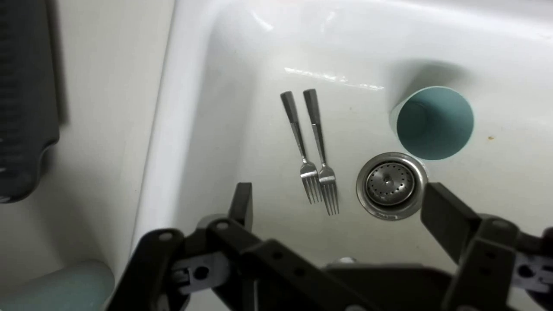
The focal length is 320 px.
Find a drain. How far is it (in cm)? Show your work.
Location: (390, 184)
Edges: (381, 218), (399, 152)
Span in the image = sqrt((399 - 381)**2 + (218 - 152)**2) = 68 px
Physical span ~ 11.3 cm
Distance from the camera = focal length * physical span / span in the image = 320 * 11.3 / 68 = 53.2 cm
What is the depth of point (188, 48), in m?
0.34
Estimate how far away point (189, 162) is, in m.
0.37
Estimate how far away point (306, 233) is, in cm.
54.1
